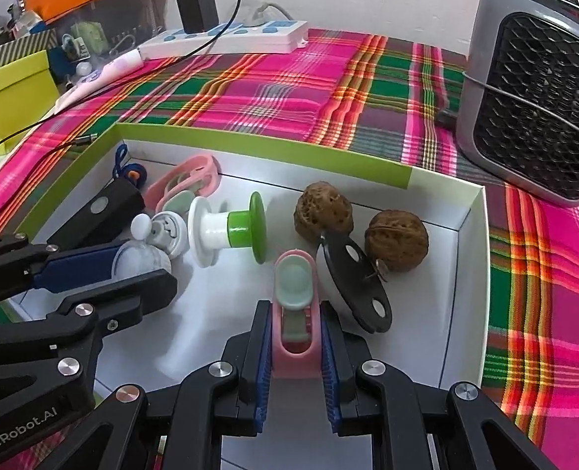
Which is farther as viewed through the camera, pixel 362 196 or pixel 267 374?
pixel 362 196

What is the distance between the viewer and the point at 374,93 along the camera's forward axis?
243 mm

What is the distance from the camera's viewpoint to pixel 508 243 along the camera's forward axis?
5.57 inches

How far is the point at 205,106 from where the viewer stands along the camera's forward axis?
24.8 centimetres

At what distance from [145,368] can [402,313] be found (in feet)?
0.39

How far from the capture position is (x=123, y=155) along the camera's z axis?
0.583 ft

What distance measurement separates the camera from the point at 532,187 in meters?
0.15

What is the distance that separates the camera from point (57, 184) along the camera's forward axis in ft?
0.51

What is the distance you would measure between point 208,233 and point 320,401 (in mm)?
84

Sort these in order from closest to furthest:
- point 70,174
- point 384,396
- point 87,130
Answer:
point 384,396, point 70,174, point 87,130

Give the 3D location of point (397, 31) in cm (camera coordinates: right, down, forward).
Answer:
(17.1, -32.1, 38.1)

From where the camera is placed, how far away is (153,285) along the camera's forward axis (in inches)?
4.70

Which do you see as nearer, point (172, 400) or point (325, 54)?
point (172, 400)

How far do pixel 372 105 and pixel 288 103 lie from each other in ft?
0.23

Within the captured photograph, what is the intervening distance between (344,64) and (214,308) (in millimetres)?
283

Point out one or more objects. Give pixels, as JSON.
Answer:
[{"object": "grey heater", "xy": [547, 95]}]

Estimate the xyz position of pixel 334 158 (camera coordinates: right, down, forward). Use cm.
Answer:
(2.2, -3.7, 14.4)

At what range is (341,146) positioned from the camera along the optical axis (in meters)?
0.20
